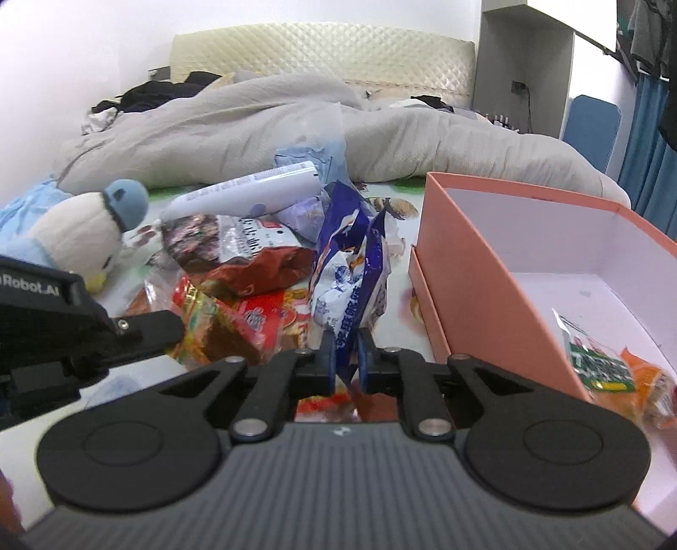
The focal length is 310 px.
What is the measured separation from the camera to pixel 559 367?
0.10m

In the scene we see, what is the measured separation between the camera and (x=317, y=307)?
0.13 meters

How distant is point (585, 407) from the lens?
0.168 ft

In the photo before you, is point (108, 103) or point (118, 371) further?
point (108, 103)

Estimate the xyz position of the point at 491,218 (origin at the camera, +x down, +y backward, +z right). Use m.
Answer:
(-0.052, -0.325, 0.166)

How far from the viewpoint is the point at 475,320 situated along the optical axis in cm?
18.0

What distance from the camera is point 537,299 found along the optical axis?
0.32 m

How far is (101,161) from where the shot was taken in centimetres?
49.3

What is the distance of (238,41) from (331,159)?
1523mm

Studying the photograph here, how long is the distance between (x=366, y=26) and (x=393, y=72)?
325 millimetres

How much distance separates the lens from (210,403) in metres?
0.06

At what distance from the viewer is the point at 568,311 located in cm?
30.1

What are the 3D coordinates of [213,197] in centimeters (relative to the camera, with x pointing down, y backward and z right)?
(-8.5, -37.5, -16.9)

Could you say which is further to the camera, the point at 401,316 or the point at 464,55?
the point at 464,55

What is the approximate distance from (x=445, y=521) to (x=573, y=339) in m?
0.20

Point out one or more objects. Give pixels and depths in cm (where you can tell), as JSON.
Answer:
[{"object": "orange box", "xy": [486, 270], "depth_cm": 16.8}, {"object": "rumpled grey duvet", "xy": [237, 126], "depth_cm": 55.4}, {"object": "plush bird", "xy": [80, 236], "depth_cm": 23.8}, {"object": "bed", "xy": [393, 262]}, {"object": "white tube", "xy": [250, 193], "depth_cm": 39.0}]

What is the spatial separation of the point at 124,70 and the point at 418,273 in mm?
2309

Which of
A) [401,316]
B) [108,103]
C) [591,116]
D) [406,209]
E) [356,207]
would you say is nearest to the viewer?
[356,207]
